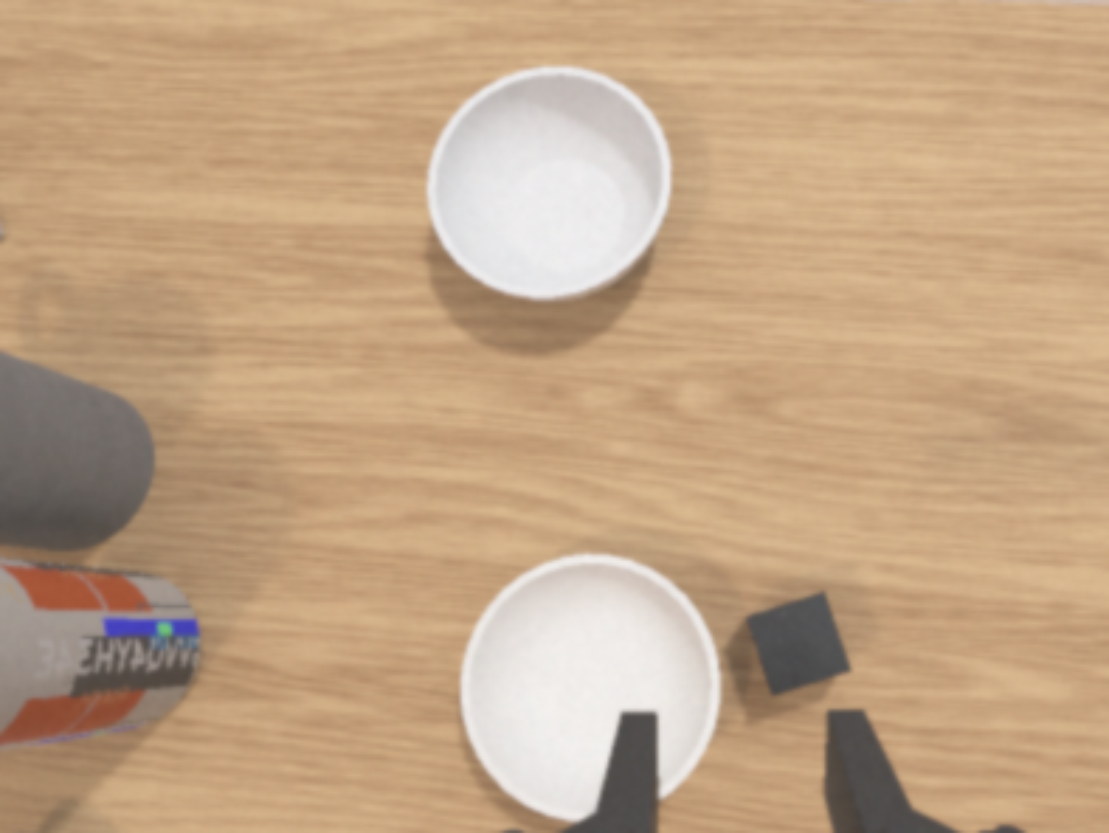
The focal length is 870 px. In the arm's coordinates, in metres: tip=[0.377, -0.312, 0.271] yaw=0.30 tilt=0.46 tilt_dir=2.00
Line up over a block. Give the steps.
Block: pixel (797, 643)
Where the gripper would land: (742, 687)
Error right in the picture: about 0.021 m
Error up in the picture: about 0.018 m
Picture right, in the arm's axes = (cos(yaw), sin(yaw)) = (cos(0.30), sin(0.30)) = (0.955, 0.296)
Picture up, in the arm's axes = (-sin(yaw), cos(yaw)) = (-0.296, 0.955)
Move = error right * picture right + error up * picture up = 0.021 * (0.955, 0.296) + 0.018 * (-0.296, 0.955) = (0.015, 0.023) m
Target = tip + move = (0.377, -0.312) + (0.015, 0.023) = (0.392, -0.289) m
Length of the move = sqrt(0.015^2 + 0.023^2) = 0.027 m
Lined up before the move (within 0.02 m)? 0.027 >= 0.02, so no
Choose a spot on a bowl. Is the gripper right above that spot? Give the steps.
Bowl: pixel (581, 676)
Where the gripper would land: (742, 687)
Error right in the picture: about -0.066 m
Error up in the picture: about 0.005 m
Picture right, in the arm's axes = (cos(yaw), sin(yaw)) = (cos(0.30), sin(0.30)) = (0.955, 0.296)
Picture up, in the arm's axes = (-sin(yaw), cos(yaw)) = (-0.296, 0.955)
Move = error right * picture right + error up * picture up = -0.066 * (0.955, 0.296) + 0.005 * (-0.296, 0.955) = (-0.065, -0.015) m
Target = tip + move = (0.377, -0.312) + (-0.065, -0.015) = (0.312, -0.327) m
Length of the move = sqrt((-0.065)^2 + (-0.015)^2) = 0.067 m
Lined up (within 0.02 m)? 0.067 >= 0.02, so no
